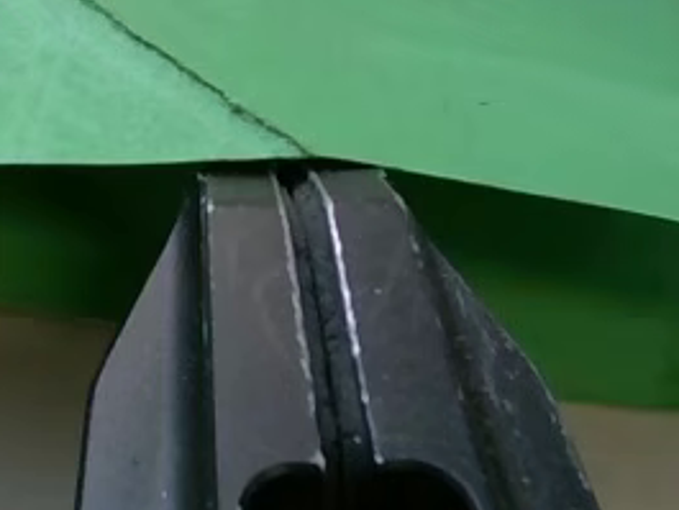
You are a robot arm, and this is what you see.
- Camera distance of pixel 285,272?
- 2.8 in
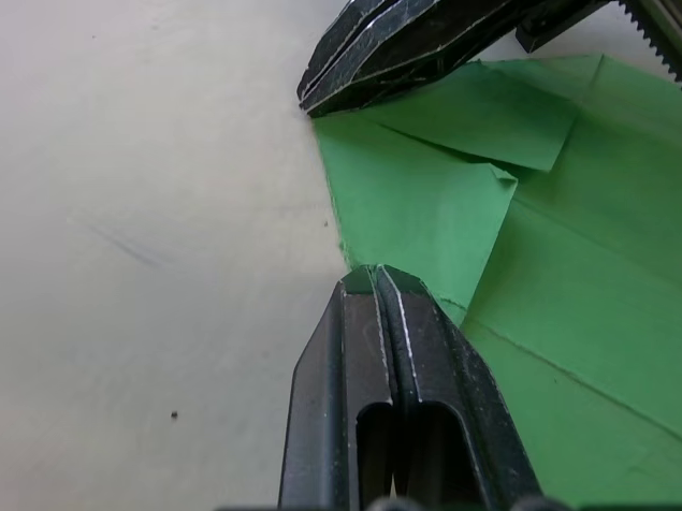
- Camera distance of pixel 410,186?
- 4.5 in
